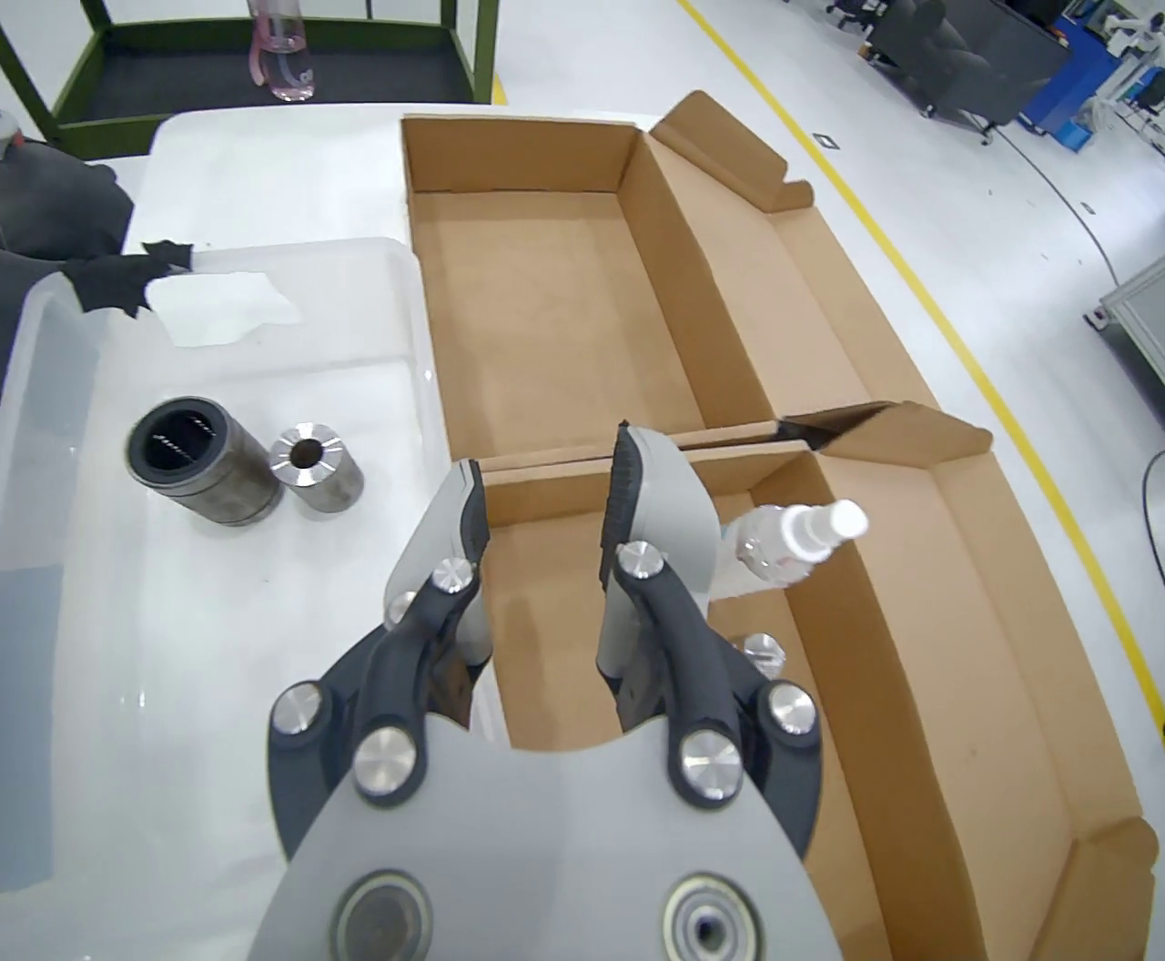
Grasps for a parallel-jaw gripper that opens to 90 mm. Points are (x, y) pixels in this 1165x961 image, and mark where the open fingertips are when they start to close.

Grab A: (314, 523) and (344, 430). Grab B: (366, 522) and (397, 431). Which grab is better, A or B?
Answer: A

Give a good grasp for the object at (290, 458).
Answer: [[305, 527], [348, 427]]

